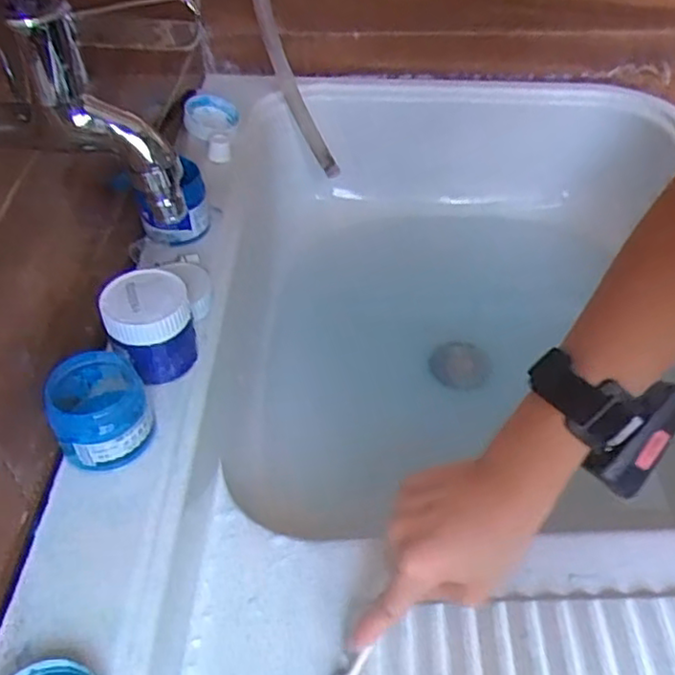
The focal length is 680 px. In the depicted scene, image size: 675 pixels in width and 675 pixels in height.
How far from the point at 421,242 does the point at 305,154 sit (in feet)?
0.646

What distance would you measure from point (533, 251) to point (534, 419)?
0.573 metres

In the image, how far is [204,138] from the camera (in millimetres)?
689

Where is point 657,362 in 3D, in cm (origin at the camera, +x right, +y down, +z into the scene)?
(16.9, 1.3, 35.7)

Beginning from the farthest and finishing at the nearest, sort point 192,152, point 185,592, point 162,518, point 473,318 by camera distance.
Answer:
point 473,318, point 192,152, point 185,592, point 162,518

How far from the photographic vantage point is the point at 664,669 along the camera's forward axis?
385 millimetres

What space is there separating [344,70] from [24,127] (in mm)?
667

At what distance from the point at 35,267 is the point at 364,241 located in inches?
20.88

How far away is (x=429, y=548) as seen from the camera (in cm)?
37.6

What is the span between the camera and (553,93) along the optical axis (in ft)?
2.728

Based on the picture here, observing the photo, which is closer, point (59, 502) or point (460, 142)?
point (59, 502)

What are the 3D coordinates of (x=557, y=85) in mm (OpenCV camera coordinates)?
(273, -312, 839)

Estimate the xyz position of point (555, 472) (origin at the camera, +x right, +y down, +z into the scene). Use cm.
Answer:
(12.0, 7.5, 37.3)

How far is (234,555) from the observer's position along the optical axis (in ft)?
1.538

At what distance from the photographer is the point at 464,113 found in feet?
2.733

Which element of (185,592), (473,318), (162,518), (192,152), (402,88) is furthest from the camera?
(473,318)

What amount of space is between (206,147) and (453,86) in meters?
0.330

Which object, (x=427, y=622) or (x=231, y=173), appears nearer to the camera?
(x=427, y=622)

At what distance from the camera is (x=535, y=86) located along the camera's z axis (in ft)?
2.738

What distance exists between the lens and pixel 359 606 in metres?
0.437

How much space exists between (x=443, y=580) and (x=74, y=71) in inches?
12.27

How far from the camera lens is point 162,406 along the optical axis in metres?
0.459
